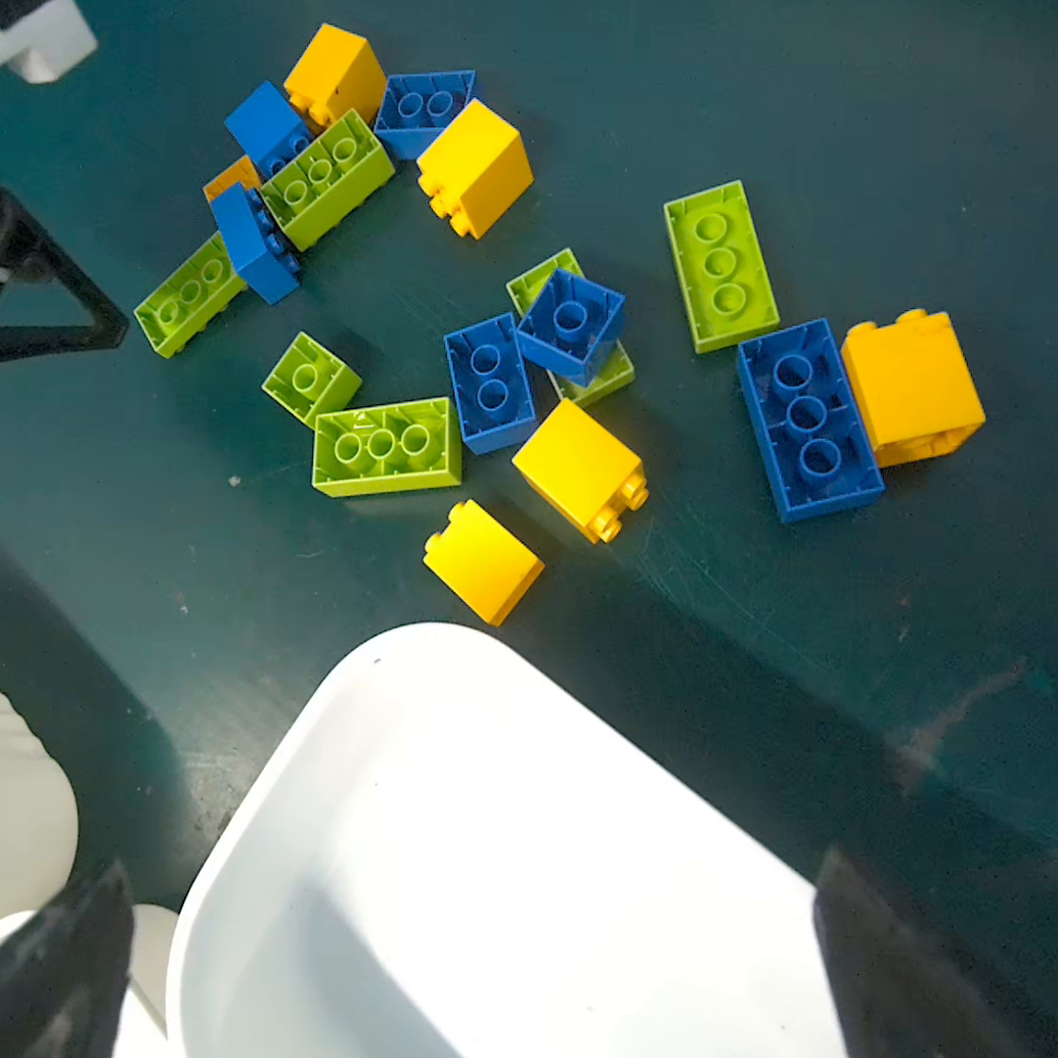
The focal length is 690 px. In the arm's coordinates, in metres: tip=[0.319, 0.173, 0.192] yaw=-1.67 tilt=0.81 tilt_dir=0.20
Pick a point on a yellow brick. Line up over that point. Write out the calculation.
Yellow brick: pixel (477, 558)
Spot straight below the gripper: (593, 790)
Error right in the image ≈ -0.039 m
Error up in the image ≈ 0.084 m
Image right, in the arm's axes = (cos(yaw), sin(yaw)) = (cos(-1.67), sin(-1.67)) = (-0.099, -0.995)
Image up, in the arm's axes = (-sin(yaw), cos(yaw)) = (0.995, -0.099)
Move = error right · image right + error up · image up = -0.039 · (-0.099, -0.995) + 0.084 · (0.995, -0.099) = (0.087, 0.030) m
Target = tip + move = (0.319, 0.173) + (0.087, 0.030) = (0.406, 0.203) m
Distance to move = √(0.087² + 0.030²) = 0.092 m
Already lined up (within 0.02 m)? 0.092 ≥ 0.02, so no
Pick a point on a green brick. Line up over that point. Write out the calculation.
Green brick: pixel (709, 221)
Spot straight below the gripper: (593, 790)
Error right in the image ≈ 0.063 m
Error up in the image ≈ 0.211 m
Image right, in the arm's axes = (cos(yaw), sin(yaw)) = (cos(-1.67), sin(-1.67)) = (-0.099, -0.995)
Image up, in the arm's axes = (-sin(yaw), cos(yaw)) = (0.995, -0.099)
Move = error right · image right + error up · image up = 0.063 · (-0.099, -0.995) + 0.211 · (0.995, -0.099) = (0.204, -0.084) m
Target = tip + move = (0.319, 0.173) + (0.204, -0.084) = (0.523, 0.089) m
Distance to move = √(0.204² + (-0.084)²) = 0.221 m
Already lined up (within 0.02 m)? 0.221 ≥ 0.02, so no
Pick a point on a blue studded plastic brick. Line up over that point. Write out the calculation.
Blue studded plastic brick: pixel (818, 455)
Spot straight below the gripper: (593, 790)
Error right in the image ≈ 0.090 m
Error up in the image ≈ 0.109 m
Image right, in the arm's axes = (cos(yaw), sin(yaw)) = (cos(-1.67), sin(-1.67)) = (-0.099, -0.995)
Image up, in the arm's axes = (-sin(yaw), cos(yaw)) = (0.995, -0.099)
Move = error right · image right + error up · image up = 0.090 · (-0.099, -0.995) + 0.109 · (0.995, -0.099) = (0.100, -0.100) m
Target = tip + move = (0.319, 0.173) + (0.100, -0.100) = (0.419, 0.073) m
Distance to move = √(0.100² + (-0.100)²) = 0.141 m
Already lined up (within 0.02 m)? 0.141 ≥ 0.02, so no
